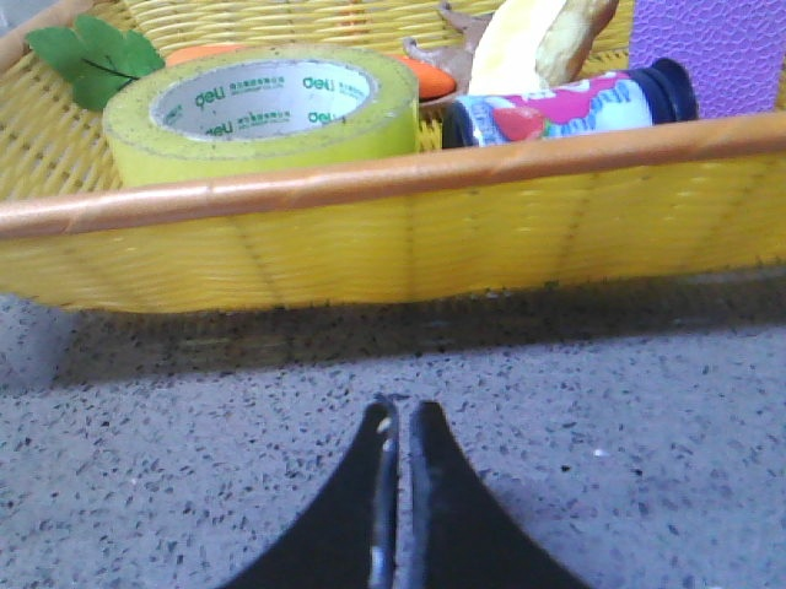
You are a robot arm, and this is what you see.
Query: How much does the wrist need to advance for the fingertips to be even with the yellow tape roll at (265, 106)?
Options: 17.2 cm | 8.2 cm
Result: 17.2 cm
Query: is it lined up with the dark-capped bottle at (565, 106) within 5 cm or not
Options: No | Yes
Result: No
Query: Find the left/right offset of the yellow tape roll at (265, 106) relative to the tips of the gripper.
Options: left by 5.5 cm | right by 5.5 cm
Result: left by 5.5 cm
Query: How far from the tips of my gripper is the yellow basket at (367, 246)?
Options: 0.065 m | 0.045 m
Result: 0.065 m
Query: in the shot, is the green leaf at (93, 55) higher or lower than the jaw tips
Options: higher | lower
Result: higher
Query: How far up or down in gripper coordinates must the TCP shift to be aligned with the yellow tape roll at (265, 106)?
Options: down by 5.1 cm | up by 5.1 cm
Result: up by 5.1 cm
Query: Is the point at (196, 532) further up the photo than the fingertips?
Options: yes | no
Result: no
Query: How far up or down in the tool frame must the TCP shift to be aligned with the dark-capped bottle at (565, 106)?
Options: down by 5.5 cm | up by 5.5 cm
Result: up by 5.5 cm
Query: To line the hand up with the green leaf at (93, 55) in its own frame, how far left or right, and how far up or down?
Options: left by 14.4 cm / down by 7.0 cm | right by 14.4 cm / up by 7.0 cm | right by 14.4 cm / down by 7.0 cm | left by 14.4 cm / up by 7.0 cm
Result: left by 14.4 cm / up by 7.0 cm
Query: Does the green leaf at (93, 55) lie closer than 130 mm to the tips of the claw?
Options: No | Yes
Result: No
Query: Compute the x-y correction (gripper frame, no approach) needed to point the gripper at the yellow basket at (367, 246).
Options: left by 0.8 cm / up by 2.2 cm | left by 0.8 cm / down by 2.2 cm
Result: left by 0.8 cm / up by 2.2 cm
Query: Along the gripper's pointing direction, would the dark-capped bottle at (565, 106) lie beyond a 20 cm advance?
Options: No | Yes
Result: No
